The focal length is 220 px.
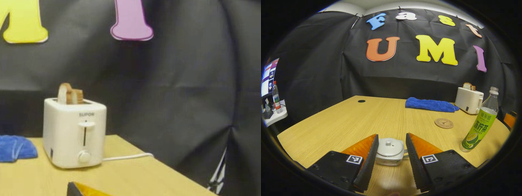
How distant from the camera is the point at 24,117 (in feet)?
2.077

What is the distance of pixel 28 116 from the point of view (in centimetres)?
63.6

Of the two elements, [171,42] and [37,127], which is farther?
[171,42]

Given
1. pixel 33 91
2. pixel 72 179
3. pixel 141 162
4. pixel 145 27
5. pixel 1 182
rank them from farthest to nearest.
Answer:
pixel 145 27, pixel 33 91, pixel 141 162, pixel 72 179, pixel 1 182

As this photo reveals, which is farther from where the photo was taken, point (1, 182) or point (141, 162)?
point (141, 162)

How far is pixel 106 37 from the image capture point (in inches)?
26.46

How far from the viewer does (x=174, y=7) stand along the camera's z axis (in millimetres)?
743

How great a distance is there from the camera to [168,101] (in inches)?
29.52

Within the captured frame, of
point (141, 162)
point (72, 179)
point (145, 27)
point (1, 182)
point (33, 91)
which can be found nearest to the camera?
point (1, 182)

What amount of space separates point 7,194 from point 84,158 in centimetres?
19.1

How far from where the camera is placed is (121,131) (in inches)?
29.54

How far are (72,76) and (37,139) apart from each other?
0.859 ft

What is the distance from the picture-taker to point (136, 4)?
690 mm

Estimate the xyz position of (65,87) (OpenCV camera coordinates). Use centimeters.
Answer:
(-16.8, -3.1, 53.7)

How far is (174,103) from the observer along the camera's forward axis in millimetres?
755

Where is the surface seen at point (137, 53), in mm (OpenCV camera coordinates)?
(29, -160, 705)

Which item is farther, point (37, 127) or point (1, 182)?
point (37, 127)

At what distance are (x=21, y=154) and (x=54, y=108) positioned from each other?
0.183m

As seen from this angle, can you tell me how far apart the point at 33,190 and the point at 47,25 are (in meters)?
0.566

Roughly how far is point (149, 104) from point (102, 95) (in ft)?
0.549

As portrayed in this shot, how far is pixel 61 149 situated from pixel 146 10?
1.888ft

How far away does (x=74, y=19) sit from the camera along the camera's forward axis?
653 mm

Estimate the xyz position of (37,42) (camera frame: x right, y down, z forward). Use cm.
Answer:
(-29.0, -20.7, 62.7)
